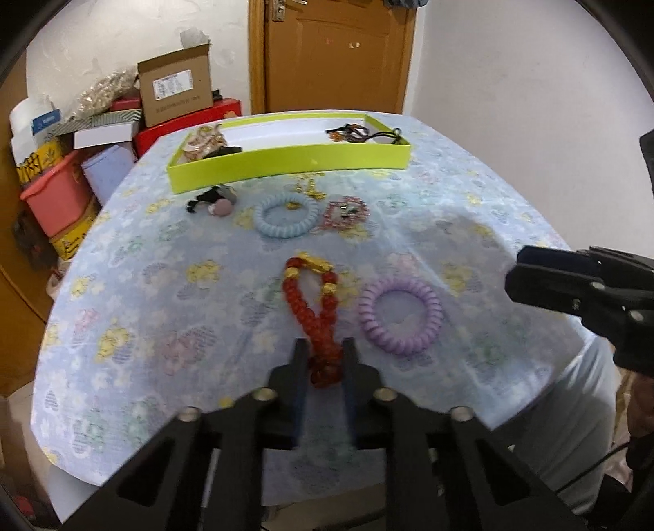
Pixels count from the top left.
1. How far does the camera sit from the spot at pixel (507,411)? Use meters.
About 0.102 m.
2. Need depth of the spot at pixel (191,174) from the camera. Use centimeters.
About 21.8 cm.
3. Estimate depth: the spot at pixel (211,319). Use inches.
About 5.5 in.
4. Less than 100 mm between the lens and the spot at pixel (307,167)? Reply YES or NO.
NO.
